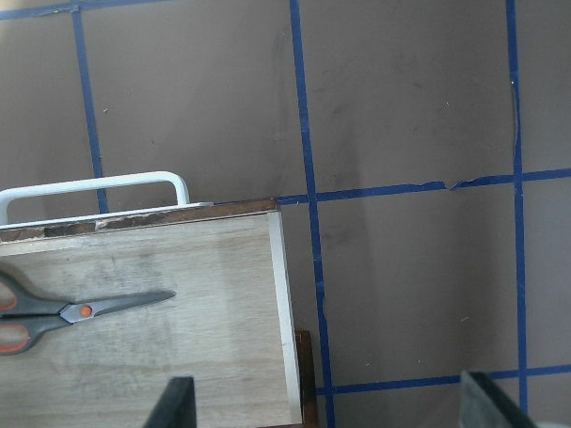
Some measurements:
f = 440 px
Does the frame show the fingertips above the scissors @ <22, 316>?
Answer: No.
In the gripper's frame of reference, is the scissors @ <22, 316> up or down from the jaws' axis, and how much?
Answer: The gripper's vertical error to the scissors @ <22, 316>, expressed in its own frame, is 5.1 centimetres down.
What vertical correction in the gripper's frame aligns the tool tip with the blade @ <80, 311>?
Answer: In the gripper's frame, the vertical correction needed to align with the blade @ <80, 311> is 4.7 centimetres down.
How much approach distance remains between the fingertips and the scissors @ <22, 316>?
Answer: Approximately 23.1 centimetres.
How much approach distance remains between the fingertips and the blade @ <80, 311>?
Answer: Approximately 23.2 centimetres.
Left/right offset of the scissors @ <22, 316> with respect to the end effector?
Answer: 26.1 centimetres to the left or so.
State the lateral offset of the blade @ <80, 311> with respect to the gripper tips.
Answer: Roughly 20.8 centimetres to the left for the blade @ <80, 311>.
